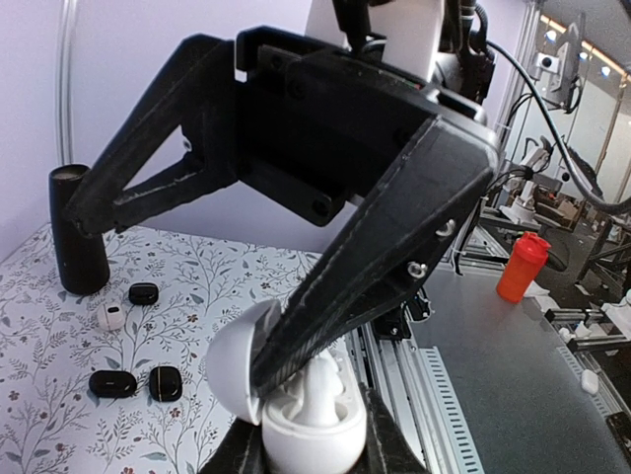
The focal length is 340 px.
> Given the spot at (363, 34) and the charging case seen at (311, 431), return the one closer to the camera. Reply in plain English.
Out of the spot at (363, 34) and the charging case seen at (311, 431), closest to the camera is the charging case seen at (311, 431).
> Compute the depth of the spot at (63, 37) in camera coordinates. In centimetres, please. Reply in plain English.
Seen from the camera, the spot at (63, 37) lies at a depth of 52.4 cm.
> Could you estimate how far the spot at (564, 424) is from the camera, in centimetres? Reply in plain English.
Along the camera's viewing axis, the spot at (564, 424) is 40.3 cm out.
> Would you say the spot at (382, 372) or the spot at (274, 140) is farther from the camera? Reply in plain English.
Of the spot at (382, 372) and the spot at (274, 140), the one farther from the camera is the spot at (382, 372).
> Range to the spot at (97, 314), in centimetres? Reply in plain English.
Relative to the camera, the spot at (97, 314) sits at a depth of 44.4 cm.
